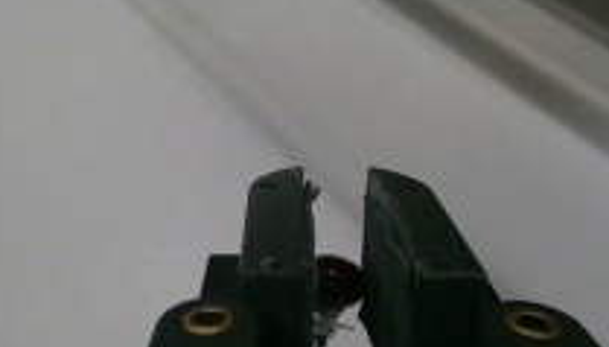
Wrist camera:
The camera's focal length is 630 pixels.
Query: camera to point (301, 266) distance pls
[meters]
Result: 0.076
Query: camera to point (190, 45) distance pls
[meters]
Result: 0.231
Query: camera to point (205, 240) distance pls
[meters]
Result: 0.189
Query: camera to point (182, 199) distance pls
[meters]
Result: 0.197
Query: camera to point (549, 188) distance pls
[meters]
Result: 0.187
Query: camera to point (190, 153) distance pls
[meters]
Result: 0.206
